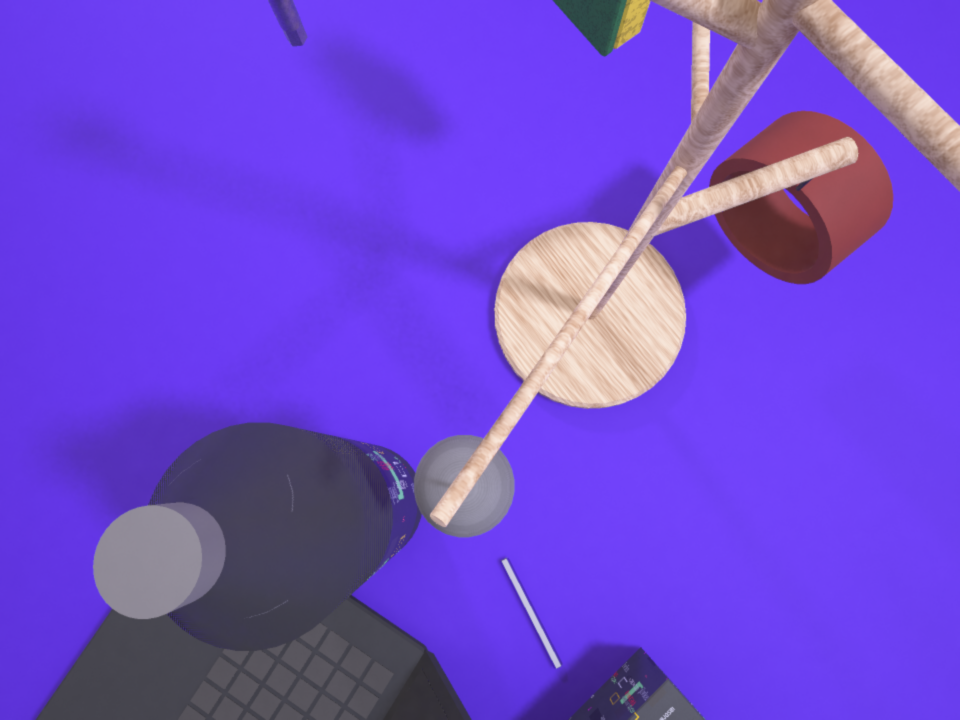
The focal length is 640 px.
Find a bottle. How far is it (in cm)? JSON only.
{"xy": [258, 534], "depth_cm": 20.6}
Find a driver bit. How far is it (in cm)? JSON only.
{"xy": [531, 613], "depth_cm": 46.0}
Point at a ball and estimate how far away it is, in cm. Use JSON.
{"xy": [481, 498], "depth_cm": 23.3}
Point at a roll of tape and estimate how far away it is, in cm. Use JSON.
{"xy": [826, 199], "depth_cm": 34.8}
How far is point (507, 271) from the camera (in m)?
0.497
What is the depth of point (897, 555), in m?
0.469
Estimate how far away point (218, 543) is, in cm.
18.6
